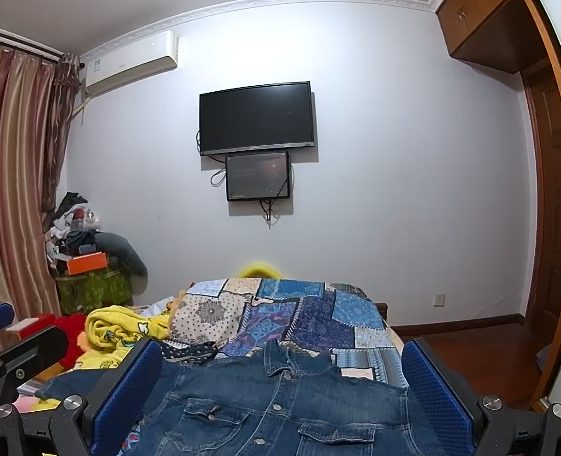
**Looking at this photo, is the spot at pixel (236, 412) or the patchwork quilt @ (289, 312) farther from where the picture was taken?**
That would be the patchwork quilt @ (289, 312).

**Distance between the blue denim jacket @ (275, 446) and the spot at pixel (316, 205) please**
Looks like 152.8 cm.

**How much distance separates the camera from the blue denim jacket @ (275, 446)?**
That's 35.7 cm.

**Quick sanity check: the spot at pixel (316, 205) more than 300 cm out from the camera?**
no

